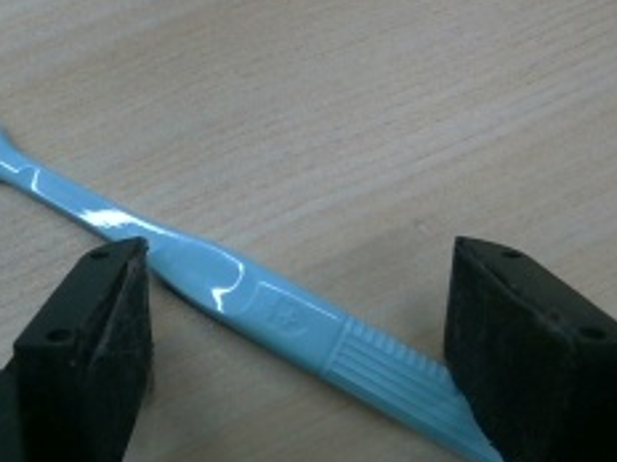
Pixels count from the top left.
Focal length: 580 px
distance camera the light blue toothbrush located at (277, 311)
Report lengths in cm. Return JSON.
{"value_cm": 10.5}
From where this photo was taken, how far away is the point at (602, 296), in cm? Return JSON.
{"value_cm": 12.0}
How far does the point at (376, 354) lie from the point of view of this shot, in cm? Return JSON.
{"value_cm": 10.6}
